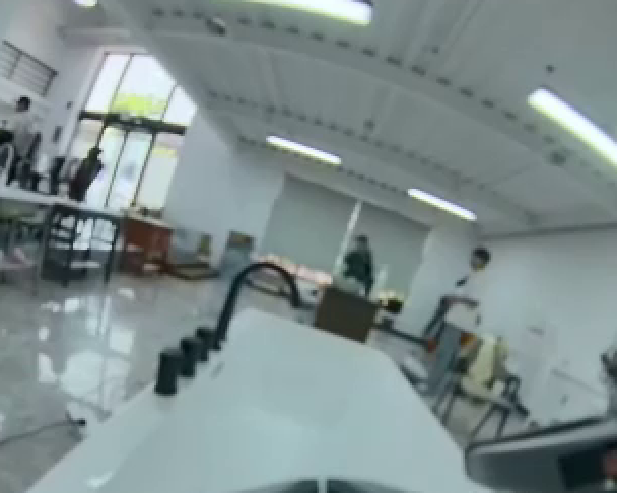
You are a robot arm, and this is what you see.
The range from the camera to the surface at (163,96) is 17 ft.
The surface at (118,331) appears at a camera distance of 7 ft.
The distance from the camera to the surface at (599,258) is 9 ft.
